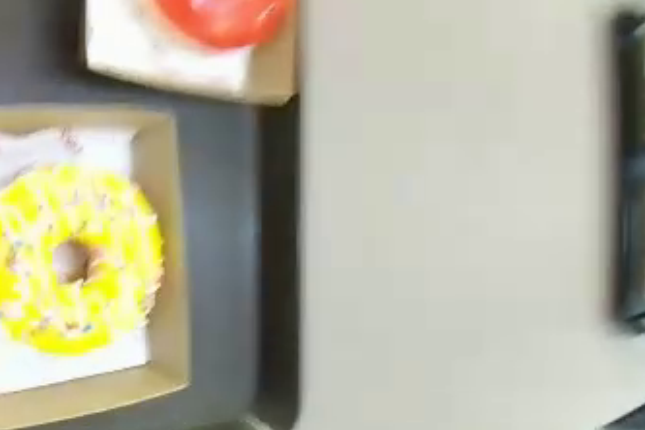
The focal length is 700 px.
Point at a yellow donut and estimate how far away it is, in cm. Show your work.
Location: (51, 208)
Opposite edges: (67, 165), (67, 353)
Apparent size = 353 - 165 = 188 px
Physical size ≈ 9.0 cm
Depth = focal length × physical size / apparent size = 700 × 9.0 / 188 = 33.5 cm
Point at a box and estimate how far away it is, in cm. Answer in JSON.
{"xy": [155, 146], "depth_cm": 35.9}
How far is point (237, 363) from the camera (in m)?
0.43
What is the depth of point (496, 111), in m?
0.57
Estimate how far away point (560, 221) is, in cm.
65.3
